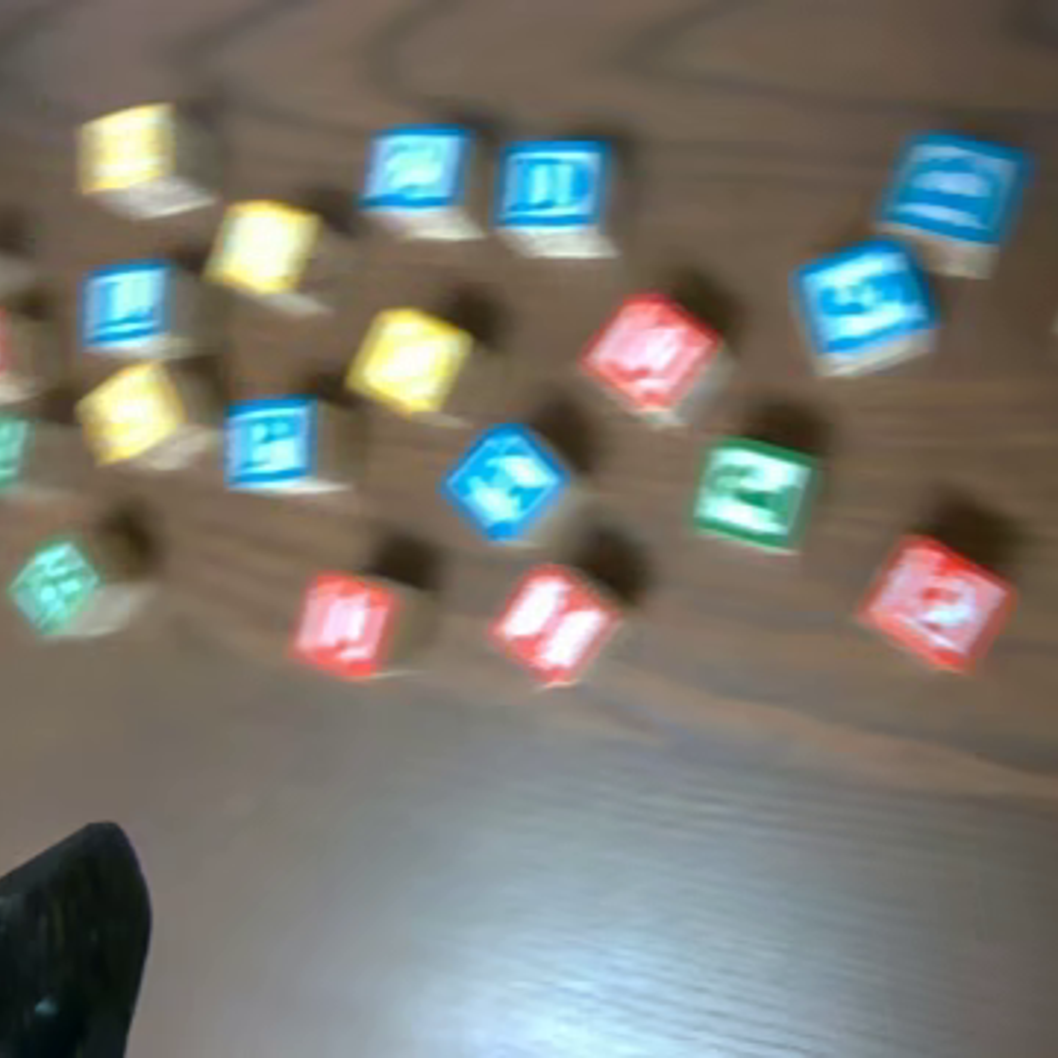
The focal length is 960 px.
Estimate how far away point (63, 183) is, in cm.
42.0
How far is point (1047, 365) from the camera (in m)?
0.301
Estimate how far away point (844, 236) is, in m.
0.322
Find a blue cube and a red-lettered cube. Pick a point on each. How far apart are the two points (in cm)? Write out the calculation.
Blue cube: at (865, 307), depth ≈ 28.8 cm
Red-lettered cube: at (936, 603), depth ≈ 27.6 cm
Offset in the image plane ≈ 9.0 cm
Depth offset = 28.8 - 27.6 = 1.2 cm
Total distance = √(offset in the image plane² + depth offset²) = √(9.0² + 1.2²) = 9.1 cm
